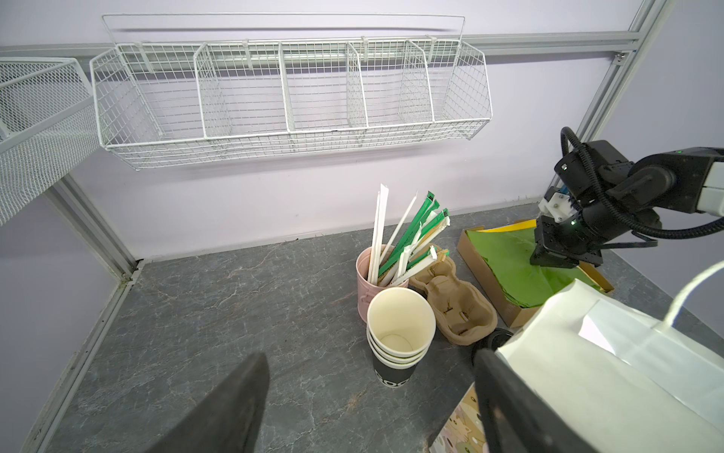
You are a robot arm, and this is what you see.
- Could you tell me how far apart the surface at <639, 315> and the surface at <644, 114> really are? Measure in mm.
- about 647 millimeters
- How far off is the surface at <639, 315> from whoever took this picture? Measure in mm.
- about 202 millimeters
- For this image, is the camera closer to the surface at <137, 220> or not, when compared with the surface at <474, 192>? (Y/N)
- Y
